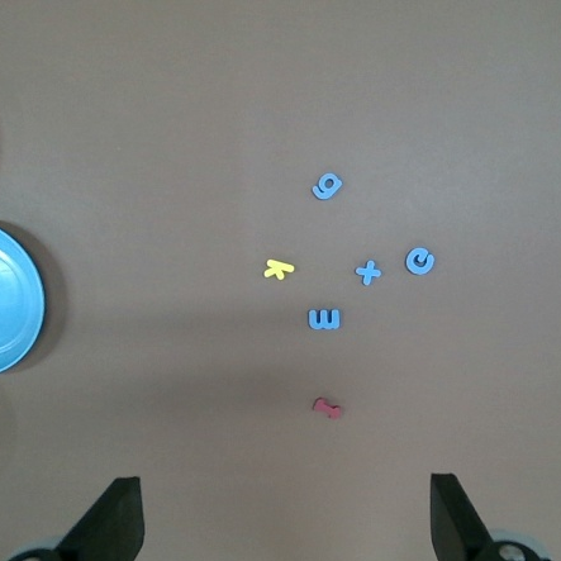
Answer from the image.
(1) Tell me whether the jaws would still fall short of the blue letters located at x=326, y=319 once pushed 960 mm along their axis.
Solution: no
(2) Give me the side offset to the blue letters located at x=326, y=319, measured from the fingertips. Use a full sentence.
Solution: The left-right offset of the blue letters located at x=326, y=319 with respect to the end effector is 1 in right.
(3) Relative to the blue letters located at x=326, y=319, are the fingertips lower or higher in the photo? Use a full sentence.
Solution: The fingertips are lower in the photo.
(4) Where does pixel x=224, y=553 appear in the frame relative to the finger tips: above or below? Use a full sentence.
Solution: In the frame, pixel x=224, y=553 is below the finger tips.
